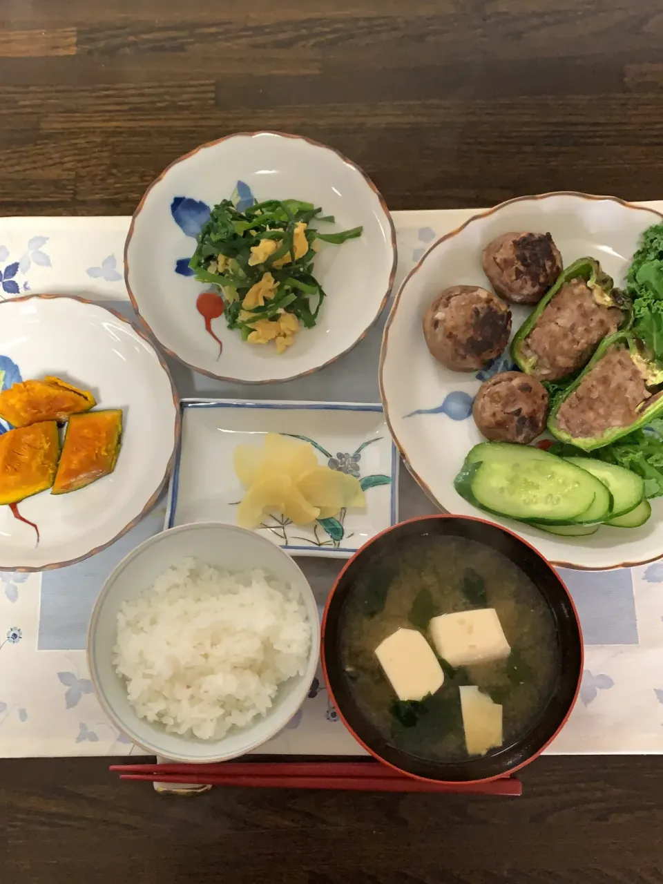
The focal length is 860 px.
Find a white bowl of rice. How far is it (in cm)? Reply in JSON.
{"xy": [204, 643], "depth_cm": 41.6}
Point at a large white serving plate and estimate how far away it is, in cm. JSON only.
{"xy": [244, 185], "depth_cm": 50.0}
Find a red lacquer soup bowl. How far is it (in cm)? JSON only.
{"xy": [563, 650], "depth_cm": 39.2}
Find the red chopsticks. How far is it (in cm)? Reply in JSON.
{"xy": [304, 775], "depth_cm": 43.9}
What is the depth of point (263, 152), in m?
0.498
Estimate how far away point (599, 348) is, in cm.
46.0
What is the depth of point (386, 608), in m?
0.400
